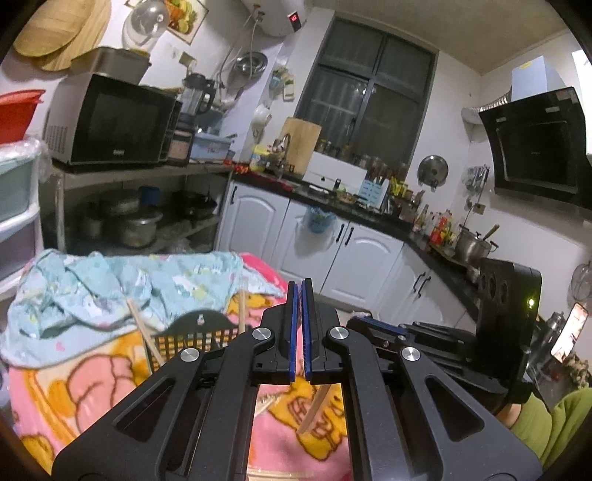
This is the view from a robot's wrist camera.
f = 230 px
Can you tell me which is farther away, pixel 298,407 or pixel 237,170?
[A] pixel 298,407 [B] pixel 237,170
B
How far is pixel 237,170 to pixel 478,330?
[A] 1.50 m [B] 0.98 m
A
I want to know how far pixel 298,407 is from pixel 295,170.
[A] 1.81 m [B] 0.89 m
A
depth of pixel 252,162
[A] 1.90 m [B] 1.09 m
A
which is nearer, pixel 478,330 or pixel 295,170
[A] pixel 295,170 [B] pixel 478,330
B
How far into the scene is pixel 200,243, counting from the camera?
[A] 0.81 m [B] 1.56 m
B
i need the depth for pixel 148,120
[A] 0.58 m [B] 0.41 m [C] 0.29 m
A
